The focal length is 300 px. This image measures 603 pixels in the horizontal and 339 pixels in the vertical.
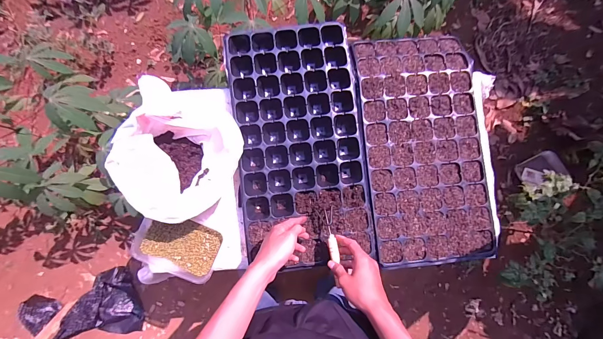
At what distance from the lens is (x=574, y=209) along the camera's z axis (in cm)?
86.9

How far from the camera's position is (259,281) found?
1.497ft

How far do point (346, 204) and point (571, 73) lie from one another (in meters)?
1.571

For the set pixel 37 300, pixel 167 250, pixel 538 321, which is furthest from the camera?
pixel 538 321

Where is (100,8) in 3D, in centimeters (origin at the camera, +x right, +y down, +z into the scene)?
(-103.0, -82.2, 151.2)

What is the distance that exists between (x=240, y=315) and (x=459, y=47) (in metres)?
0.735

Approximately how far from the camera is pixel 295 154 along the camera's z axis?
679 millimetres

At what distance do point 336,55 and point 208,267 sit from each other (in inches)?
21.86

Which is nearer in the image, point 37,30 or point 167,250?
point 167,250

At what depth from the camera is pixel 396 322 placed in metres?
0.440

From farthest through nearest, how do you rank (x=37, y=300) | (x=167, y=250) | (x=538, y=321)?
(x=538, y=321), (x=37, y=300), (x=167, y=250)

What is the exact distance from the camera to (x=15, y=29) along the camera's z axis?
1.551m

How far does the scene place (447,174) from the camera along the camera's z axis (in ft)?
2.167

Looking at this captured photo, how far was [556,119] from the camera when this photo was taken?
136.3 centimetres

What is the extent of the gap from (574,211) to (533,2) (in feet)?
4.095

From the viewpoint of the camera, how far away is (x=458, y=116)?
2.196 ft

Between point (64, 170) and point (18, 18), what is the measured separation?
126.6 cm

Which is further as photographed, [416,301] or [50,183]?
[416,301]

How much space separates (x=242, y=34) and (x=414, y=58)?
0.395m

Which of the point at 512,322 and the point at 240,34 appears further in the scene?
the point at 512,322

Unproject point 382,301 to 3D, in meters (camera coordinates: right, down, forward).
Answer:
(0.127, 0.208, 0.464)

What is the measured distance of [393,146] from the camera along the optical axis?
654mm

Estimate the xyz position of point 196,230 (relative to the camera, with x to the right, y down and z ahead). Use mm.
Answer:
(-229, 132, 646)
